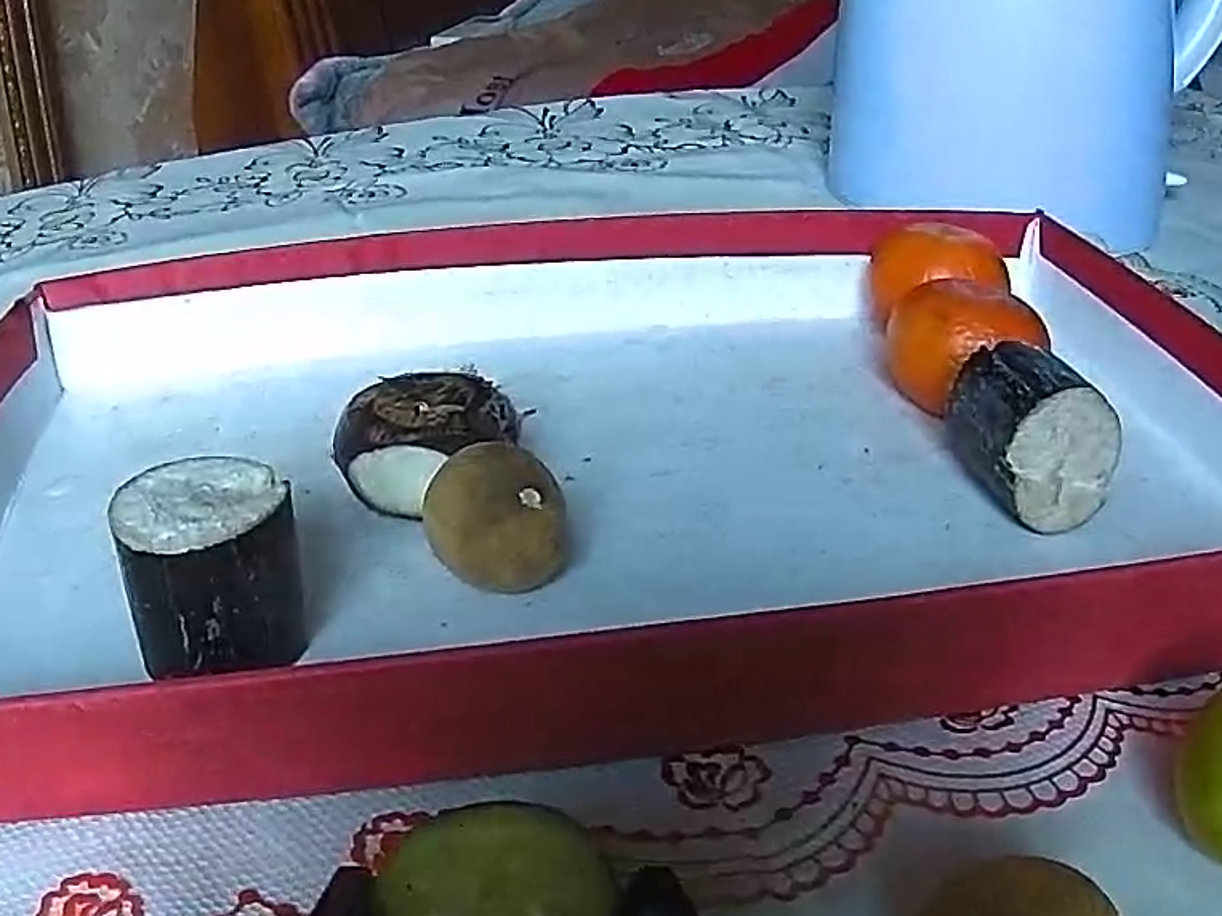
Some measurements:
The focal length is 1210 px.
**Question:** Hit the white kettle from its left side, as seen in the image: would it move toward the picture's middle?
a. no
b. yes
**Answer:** a. no

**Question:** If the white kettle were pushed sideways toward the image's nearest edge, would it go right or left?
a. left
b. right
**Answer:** b. right

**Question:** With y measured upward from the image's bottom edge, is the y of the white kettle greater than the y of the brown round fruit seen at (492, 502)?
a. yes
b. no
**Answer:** a. yes

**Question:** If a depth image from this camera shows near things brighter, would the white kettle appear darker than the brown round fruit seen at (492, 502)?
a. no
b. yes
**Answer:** b. yes

